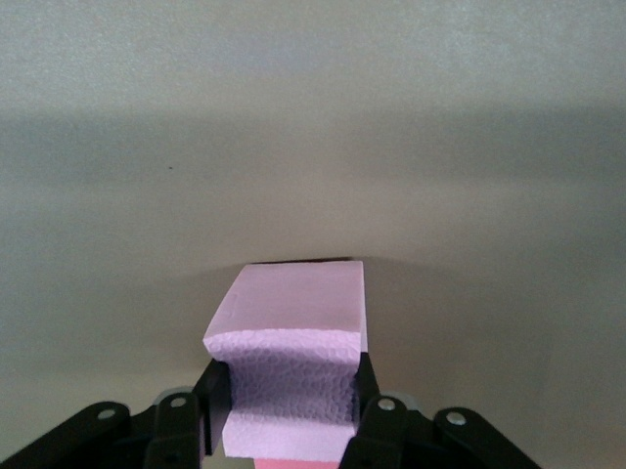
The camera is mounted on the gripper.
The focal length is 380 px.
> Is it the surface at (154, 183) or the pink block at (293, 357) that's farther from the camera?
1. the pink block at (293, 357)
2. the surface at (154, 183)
2.
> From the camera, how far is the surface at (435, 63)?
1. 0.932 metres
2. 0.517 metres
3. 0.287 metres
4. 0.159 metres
4.
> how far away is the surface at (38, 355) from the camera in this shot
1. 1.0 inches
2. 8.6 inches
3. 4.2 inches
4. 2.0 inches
2.
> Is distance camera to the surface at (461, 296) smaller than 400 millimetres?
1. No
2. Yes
2.
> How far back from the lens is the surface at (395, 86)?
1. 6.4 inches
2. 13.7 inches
1.
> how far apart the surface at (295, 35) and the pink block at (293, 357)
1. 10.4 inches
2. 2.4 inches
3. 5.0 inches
3.
